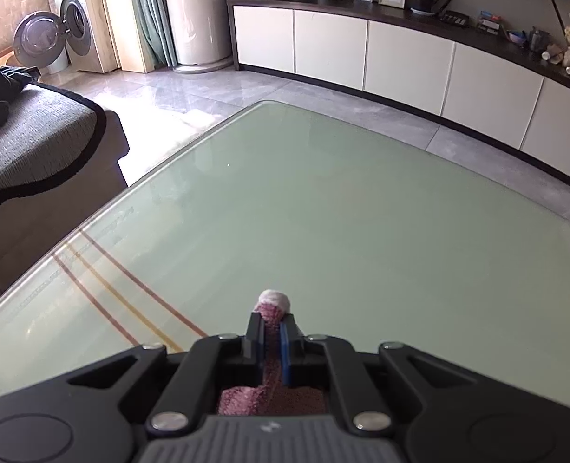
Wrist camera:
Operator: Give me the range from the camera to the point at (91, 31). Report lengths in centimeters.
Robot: About 186.0 centimeters
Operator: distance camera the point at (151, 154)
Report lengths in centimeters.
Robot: About 131.4 centimeters
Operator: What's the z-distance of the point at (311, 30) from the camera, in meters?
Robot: About 1.422 meters
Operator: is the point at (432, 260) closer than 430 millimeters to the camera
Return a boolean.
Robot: True
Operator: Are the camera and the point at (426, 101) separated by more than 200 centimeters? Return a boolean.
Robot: False
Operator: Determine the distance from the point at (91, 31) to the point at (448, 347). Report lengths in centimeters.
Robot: About 266.4 centimeters
